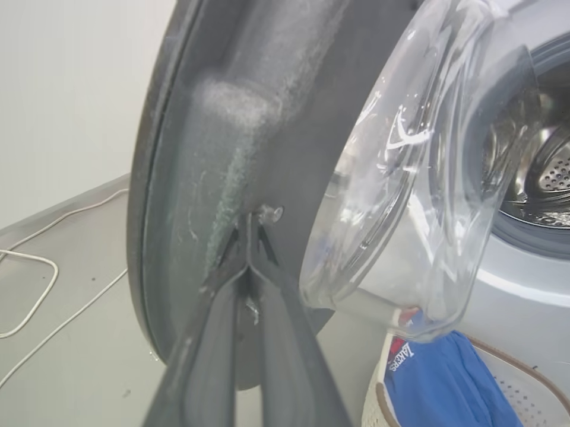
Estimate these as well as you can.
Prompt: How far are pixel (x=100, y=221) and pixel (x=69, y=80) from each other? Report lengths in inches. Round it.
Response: My estimate is 17 in.

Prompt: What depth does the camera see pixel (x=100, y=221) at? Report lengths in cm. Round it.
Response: Maybe 91 cm.

